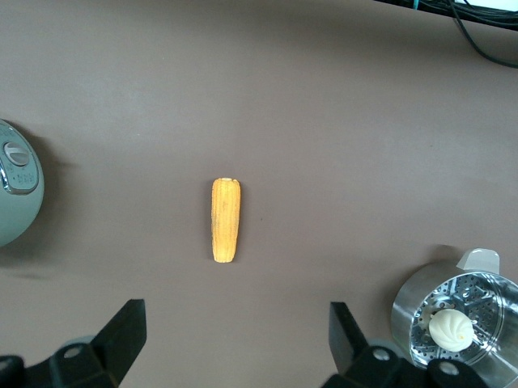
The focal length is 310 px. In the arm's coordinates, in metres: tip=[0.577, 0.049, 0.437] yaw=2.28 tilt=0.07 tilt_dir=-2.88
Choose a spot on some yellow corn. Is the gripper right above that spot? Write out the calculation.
Yellow corn: pixel (226, 220)
Where the gripper would land: (246, 213)
Error right in the image ≈ -0.036 m
Error up in the image ≈ -0.006 m
Image right, in the arm's axes = (cos(yaw), sin(yaw)) = (cos(2.28), sin(2.28)) = (-0.651, 0.759)
Image up, in the arm's axes = (-sin(yaw), cos(yaw)) = (-0.759, -0.651)
Move = error right × image right + error up × image up = -0.036 × (-0.651, 0.759) + (-0.006) × (-0.759, -0.651) = (0.028, -0.023) m
New position = tip + move = (0.577, 0.049) + (0.028, -0.023) = (0.605, 0.026) m
Length of the move = √(0.028² + (-0.023)²) = 0.036 m
Lined up (within 0.02 m)? 0.036 ≥ 0.02, so no
